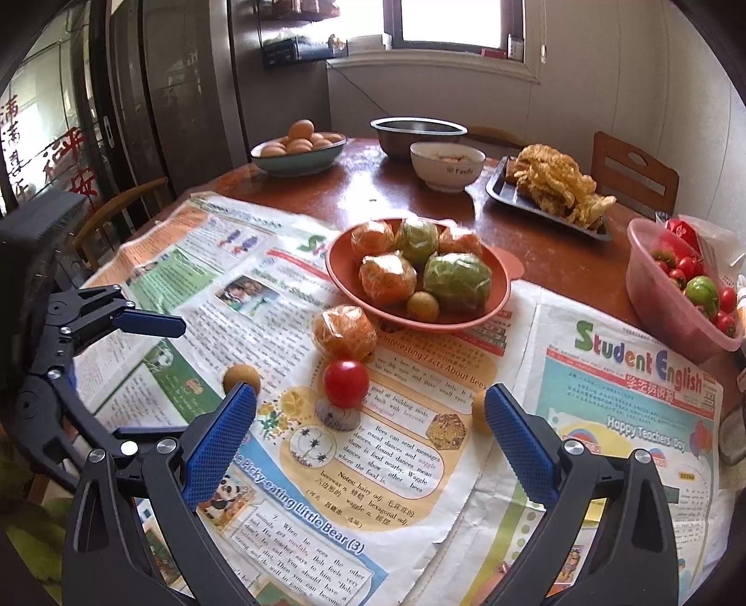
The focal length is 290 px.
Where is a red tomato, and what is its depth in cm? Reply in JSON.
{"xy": [345, 377], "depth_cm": 16.1}
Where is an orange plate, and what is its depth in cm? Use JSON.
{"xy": [343, 268], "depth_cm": 24.1}
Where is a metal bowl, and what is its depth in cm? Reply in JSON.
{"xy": [397, 133], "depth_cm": 42.7}
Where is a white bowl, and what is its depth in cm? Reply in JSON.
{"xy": [444, 175], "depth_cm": 35.3}
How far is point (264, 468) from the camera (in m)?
0.14
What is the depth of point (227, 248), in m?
0.30
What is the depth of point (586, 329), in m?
0.20
